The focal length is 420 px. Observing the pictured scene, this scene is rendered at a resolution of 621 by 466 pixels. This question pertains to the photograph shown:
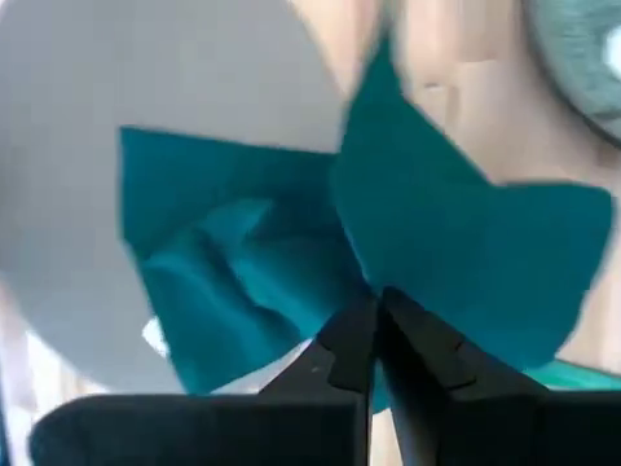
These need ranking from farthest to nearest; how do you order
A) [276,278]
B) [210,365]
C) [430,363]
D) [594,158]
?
[210,365], [276,278], [594,158], [430,363]

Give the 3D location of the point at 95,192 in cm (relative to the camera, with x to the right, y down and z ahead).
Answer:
(-18.1, -3.5, 36.5)

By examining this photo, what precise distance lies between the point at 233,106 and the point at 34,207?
223 mm

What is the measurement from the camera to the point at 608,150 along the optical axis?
22.5 centimetres

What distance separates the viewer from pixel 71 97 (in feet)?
1.177

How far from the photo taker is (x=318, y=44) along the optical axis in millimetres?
277

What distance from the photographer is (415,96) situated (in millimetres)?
259

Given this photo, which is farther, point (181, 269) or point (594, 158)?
point (181, 269)

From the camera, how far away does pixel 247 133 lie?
1.003 feet

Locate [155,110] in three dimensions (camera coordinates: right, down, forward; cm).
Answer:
(-11.9, -9.5, 33.1)

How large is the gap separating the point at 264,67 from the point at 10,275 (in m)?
0.324

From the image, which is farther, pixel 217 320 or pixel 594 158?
pixel 217 320

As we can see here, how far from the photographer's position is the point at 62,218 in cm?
38.2

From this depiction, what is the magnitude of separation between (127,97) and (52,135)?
0.088 metres

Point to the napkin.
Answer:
[471, 259]

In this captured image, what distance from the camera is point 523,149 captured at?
241mm

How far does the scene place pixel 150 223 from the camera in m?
0.335

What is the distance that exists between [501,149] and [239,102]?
0.594 ft
